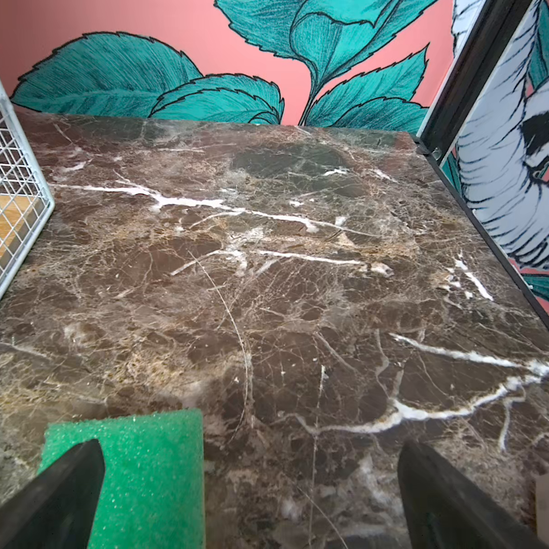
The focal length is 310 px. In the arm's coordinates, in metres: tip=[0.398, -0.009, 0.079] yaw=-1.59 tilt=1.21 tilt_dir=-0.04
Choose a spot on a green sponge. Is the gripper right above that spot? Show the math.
Green sponge: pixel (149, 511)
Where the gripper would land: (239, 502)
Offset right in the image ~ -0.037 m
Offset up in the image ~ -0.007 m
Image right, in the arm's axes = (cos(yaw), sin(yaw)) = (cos(-1.59), sin(-1.59)) = (-0.019, -1.000)
Image up, in the arm's axes = (-sin(yaw), cos(yaw)) = (1.000, -0.019)
Move = offset right * image right + offset up * image up = -0.037 * (-0.019, -1.000) + (-0.007) * (1.000, -0.019) = (-0.006, 0.037) m
Goal = tip + move = (0.398, -0.009) + (-0.006, 0.037) = (0.392, 0.028) m
Length of the move = sqrt((-0.006)**2 + 0.037**2) = 0.037 m
Lined up (within 0.02 m)? 0.037 >= 0.02, so no
